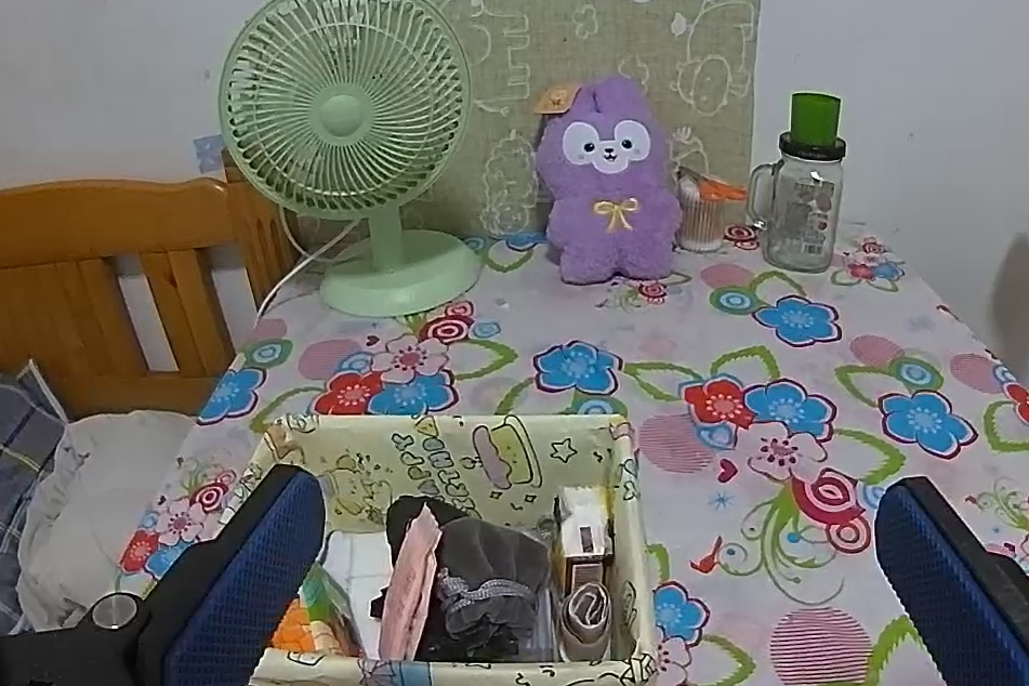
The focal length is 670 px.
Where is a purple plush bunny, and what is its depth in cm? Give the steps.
Position in the image: (603, 153)
Endpoints: (551, 191), (669, 171)
Span in pixels = sqrt((669 - 551)**2 + (191 - 171)**2) = 120 px
Real span ~ 12.6 cm
Depth = focal length * real span / span in pixels = 670 * 12.6 / 120 = 70.3 cm
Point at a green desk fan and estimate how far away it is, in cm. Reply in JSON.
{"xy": [345, 79], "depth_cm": 49.3}
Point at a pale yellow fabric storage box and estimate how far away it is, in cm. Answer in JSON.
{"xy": [501, 470], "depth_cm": 35.0}
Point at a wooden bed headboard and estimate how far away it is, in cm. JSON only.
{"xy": [26, 260], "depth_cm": 70.1}
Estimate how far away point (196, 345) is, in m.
0.80
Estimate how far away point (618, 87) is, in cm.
72.3
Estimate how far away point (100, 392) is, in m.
0.81
